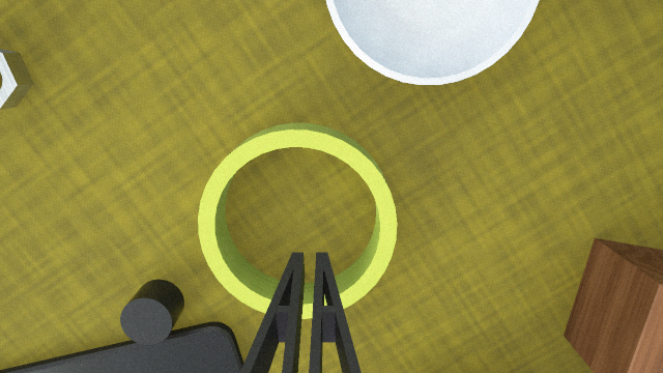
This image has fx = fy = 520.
At what distance from the camera does the cap near (152,312) appear?
Depth: 10.0 inches.

Need depth of the cube near (620,310) from the camera.
It's 9.2 inches away.

Looking at this photo, what's the depth of the spot at (315,59)?
That's 9.6 inches.

Does the spot at (566,197) fall at a range of less than 4.8 inches from the camera?
Nope

Please compute the straight-line distance between the cube near (620,310) and the cap near (152,312).
Roughly 8.5 inches.

Based on this photo, what's the distance between the spot at (566,197) and the spot at (549,115)?
About 1.7 inches.

I'd like the distance from the camera to the spot at (200,168).
Roughly 10.1 inches.

Could you estimate how far the spot at (394,268) is from the camera?
I'd estimate 10.6 inches.

